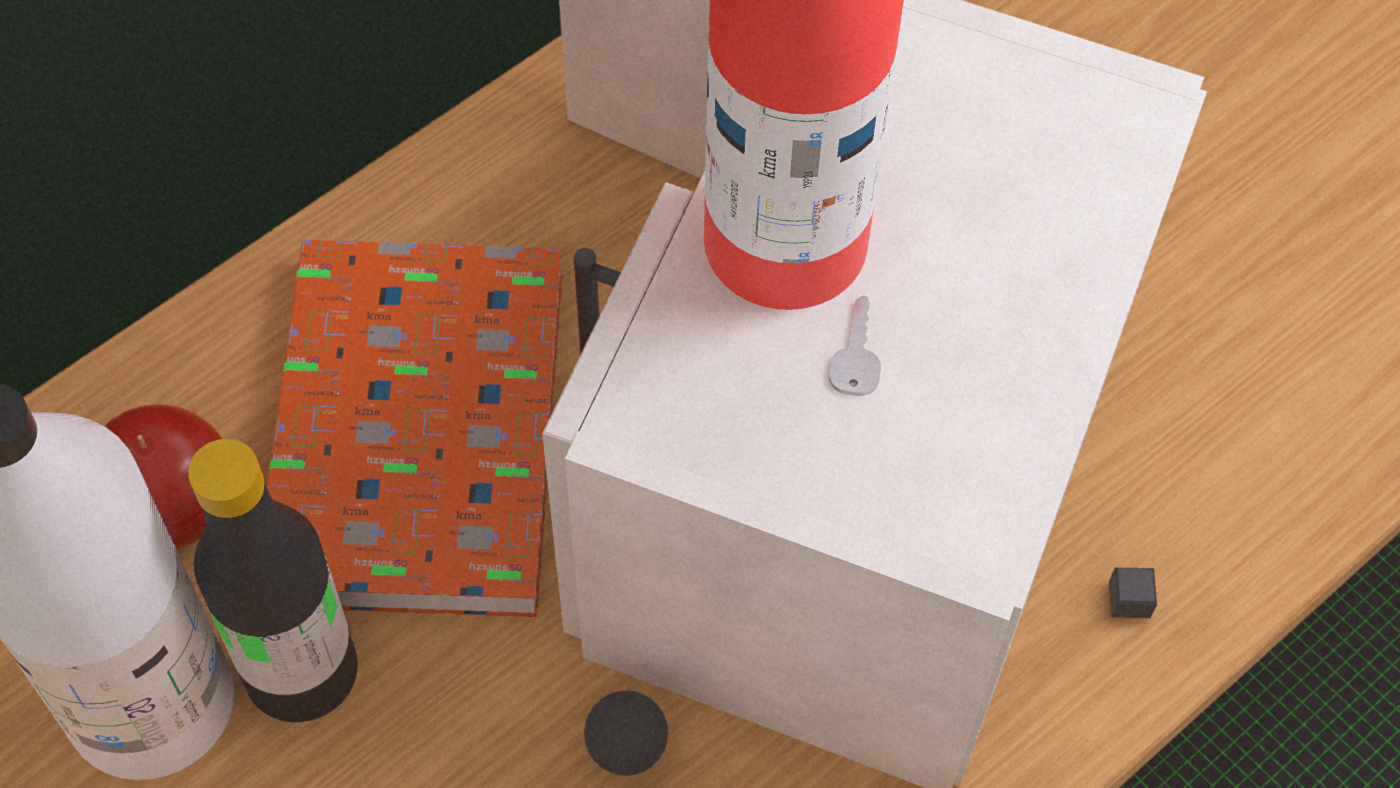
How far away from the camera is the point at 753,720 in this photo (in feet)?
3.798

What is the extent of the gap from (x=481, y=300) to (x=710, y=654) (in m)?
0.266

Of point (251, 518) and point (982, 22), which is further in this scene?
point (982, 22)

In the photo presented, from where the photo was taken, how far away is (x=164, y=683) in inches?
41.71

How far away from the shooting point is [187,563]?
1.199 m

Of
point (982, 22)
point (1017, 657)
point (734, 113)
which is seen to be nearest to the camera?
point (734, 113)

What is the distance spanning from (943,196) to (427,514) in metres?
0.334

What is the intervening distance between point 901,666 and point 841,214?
216 millimetres

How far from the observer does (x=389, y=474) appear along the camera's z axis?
1198mm

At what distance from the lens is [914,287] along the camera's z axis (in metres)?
1.019

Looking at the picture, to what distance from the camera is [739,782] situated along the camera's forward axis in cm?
114.4

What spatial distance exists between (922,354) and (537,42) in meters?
0.949

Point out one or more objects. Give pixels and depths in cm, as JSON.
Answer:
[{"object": "book", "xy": [421, 421], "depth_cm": 121.4}, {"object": "ball", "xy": [626, 733], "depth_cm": 111.3}]

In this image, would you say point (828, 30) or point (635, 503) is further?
point (635, 503)

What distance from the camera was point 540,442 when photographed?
120.8 centimetres

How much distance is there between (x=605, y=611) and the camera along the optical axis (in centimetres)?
110.8

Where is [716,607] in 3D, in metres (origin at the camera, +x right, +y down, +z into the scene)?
(0.008, 0.100, 1.050)

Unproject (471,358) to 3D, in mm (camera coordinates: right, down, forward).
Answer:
(-126, -20, 1233)
